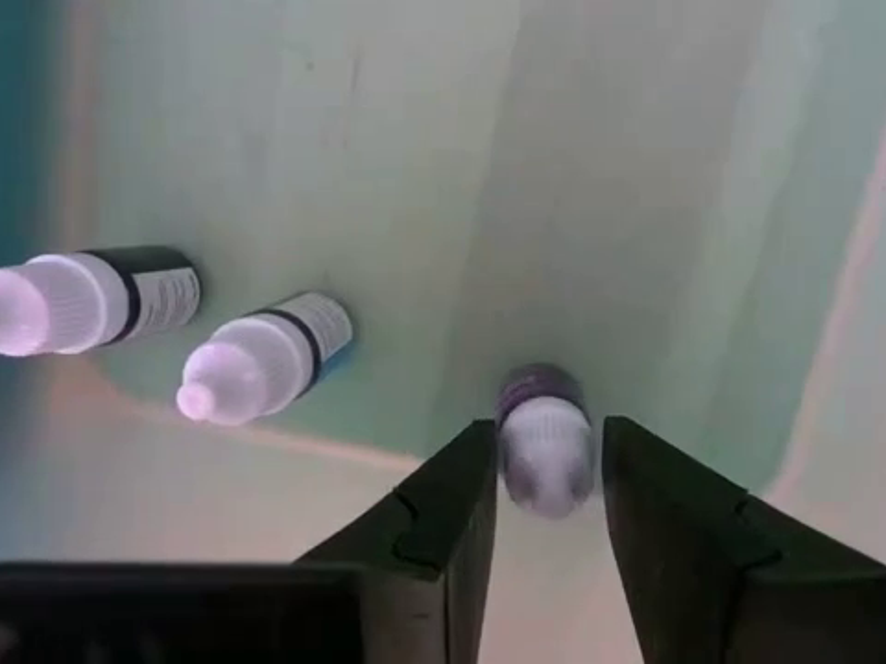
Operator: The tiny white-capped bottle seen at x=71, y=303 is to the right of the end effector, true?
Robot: No.
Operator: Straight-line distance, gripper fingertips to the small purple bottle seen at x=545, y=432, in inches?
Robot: Approx. 0.4 in.
